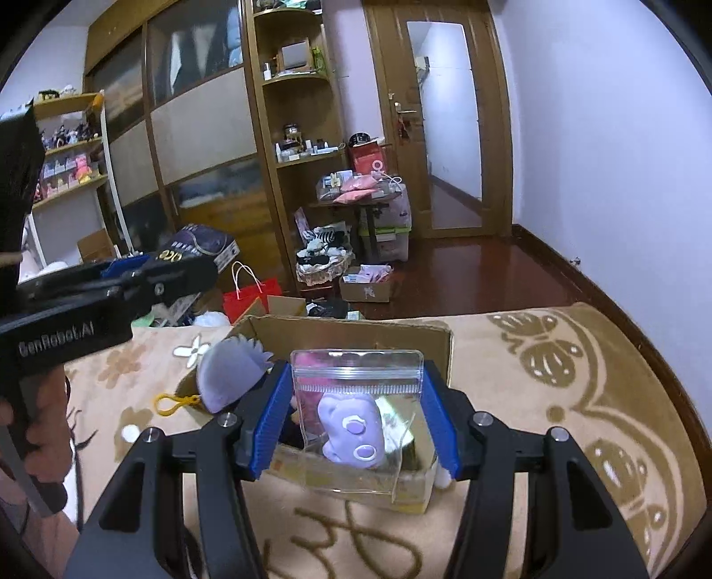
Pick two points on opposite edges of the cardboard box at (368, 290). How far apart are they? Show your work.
True size ≈ 23.8 cm
Edge pixels: (340, 289), (391, 291)
Size in the image = √((391 - 340)² + (291 - 289)²) = 51 px
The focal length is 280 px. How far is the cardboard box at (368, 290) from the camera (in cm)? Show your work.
Distance = focal length · true size / size in the image = 280 · 23.8 / 51 = 130.7 cm
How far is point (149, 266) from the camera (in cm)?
9.8
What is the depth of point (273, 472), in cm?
23.2
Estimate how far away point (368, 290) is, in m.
1.279
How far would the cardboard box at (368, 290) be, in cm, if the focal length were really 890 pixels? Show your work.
Distance = focal length · true size / size in the image = 890 · 23.8 / 51 = 415.3 cm
